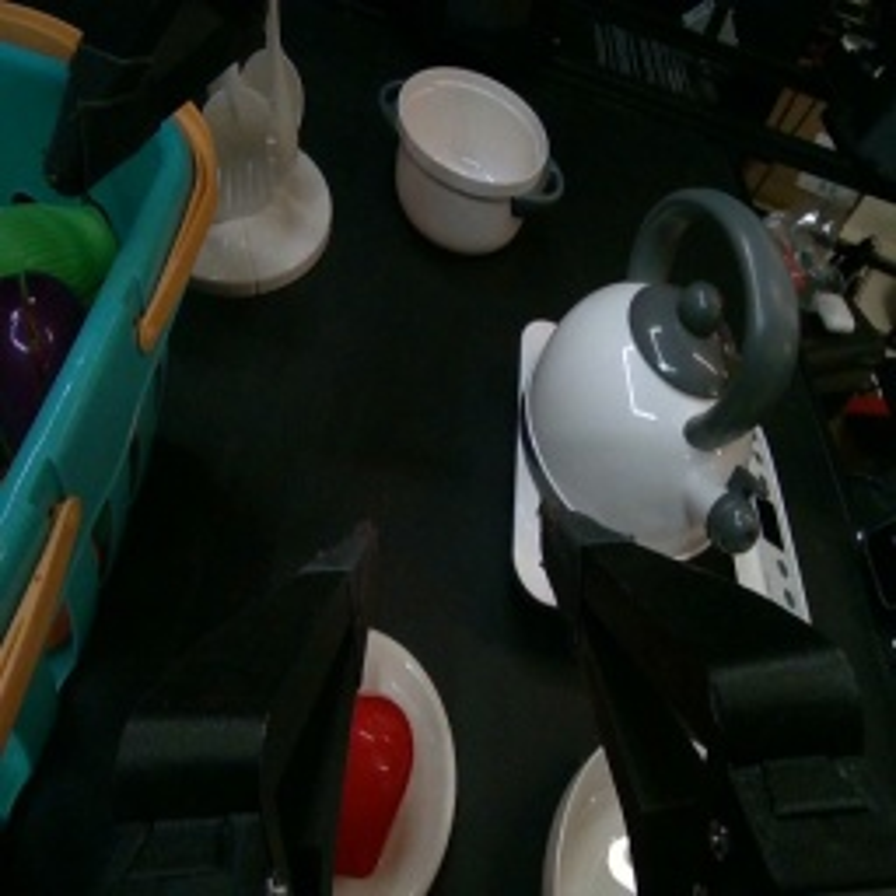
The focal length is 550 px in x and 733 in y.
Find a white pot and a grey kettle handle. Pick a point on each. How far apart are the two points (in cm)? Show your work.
White pot: pixel (470, 120), depth ≈ 44.1 cm
Grey kettle handle: pixel (771, 344), depth ≈ 21.2 cm
Offset across the image ≈ 20.1 cm
Depth offset = 44.1 − 21.2 = 22.9 cm
Straight-line distance = √(offset across the image² + depth offset²) = √(20.1² + 22.9²) = 30.5 cm
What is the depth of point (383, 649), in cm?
25.7
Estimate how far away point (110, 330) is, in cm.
16.7
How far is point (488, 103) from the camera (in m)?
0.436
